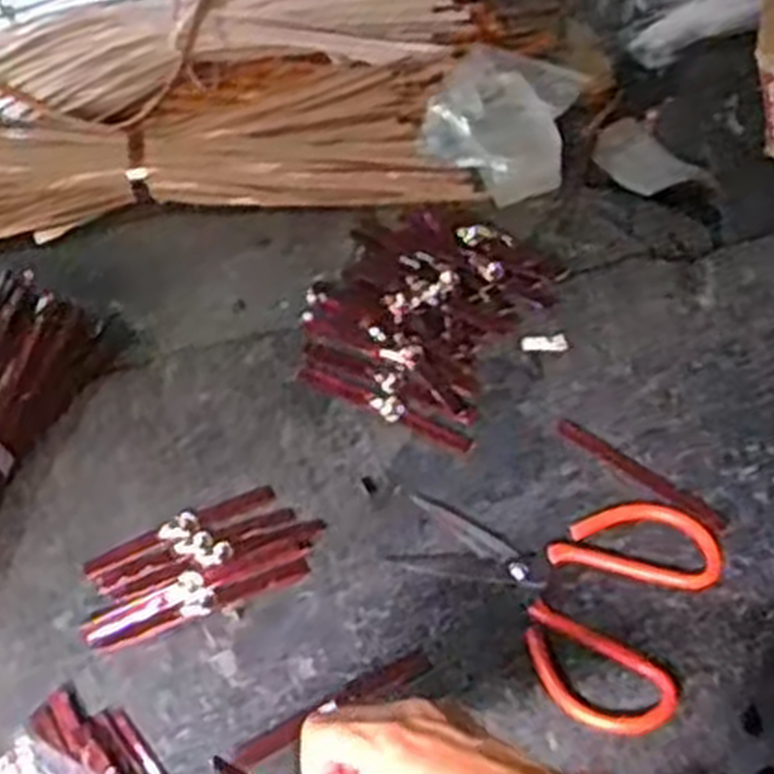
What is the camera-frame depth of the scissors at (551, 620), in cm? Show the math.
Edge pixels: (386, 558), (726, 556)
Real size across the line of sight ~ 23.0 cm
Apparent size = sqrt((726 - 386)**2 + (558 - 556)**2) = 340 px
Focal length ~ 1120 px
Depth = focal length * real size / apparent size = 1120 * 23.0 / 340 = 75.8 cm
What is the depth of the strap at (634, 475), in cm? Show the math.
Edge pixels: (556, 423), (726, 527)
Real size across the line of sight ~ 14.0 cm
Apparent size = sqrt((726 - 556)**2 + (527 - 423)**2) = 199 px
Depth = focal length * real size / apparent size = 1120 * 14.0 / 199 = 78.8 cm
